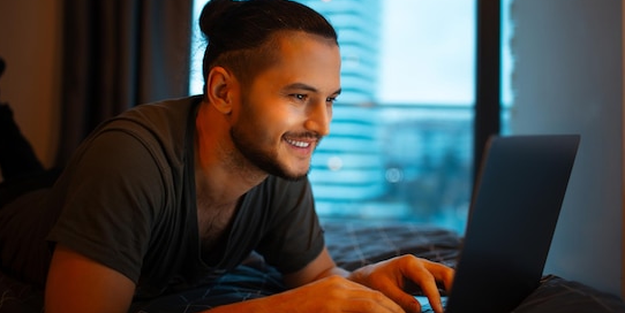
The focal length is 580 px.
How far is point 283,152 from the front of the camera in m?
1.12

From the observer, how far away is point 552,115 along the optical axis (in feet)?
5.31

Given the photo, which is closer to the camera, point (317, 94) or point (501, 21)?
point (317, 94)

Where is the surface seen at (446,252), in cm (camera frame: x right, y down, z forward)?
(37, 26, 159)

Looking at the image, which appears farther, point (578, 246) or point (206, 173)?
point (578, 246)

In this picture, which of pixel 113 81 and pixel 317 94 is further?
pixel 113 81

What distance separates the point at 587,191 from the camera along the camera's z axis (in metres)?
1.39

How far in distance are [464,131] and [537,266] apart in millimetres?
2878

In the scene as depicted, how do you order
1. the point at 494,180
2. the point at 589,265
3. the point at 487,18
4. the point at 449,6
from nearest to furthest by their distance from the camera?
the point at 494,180 → the point at 589,265 → the point at 487,18 → the point at 449,6

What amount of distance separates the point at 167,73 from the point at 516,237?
7.32 feet

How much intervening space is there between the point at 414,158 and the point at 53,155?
2179mm

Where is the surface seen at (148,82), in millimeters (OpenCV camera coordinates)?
(-745, -337, 2618)

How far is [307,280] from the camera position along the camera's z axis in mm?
1380

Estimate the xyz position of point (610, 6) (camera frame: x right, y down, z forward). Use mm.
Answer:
(639, -323, 1248)

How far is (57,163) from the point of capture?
2711mm

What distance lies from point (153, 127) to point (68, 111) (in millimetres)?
1764

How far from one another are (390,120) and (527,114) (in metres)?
1.84

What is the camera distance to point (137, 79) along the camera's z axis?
266cm

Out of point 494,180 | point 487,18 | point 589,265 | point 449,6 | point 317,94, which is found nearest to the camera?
point 494,180

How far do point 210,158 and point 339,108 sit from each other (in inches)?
93.1

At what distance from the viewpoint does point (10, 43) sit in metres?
2.82

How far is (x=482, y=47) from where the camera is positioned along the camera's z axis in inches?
101

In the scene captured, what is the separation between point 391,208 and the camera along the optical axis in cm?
382
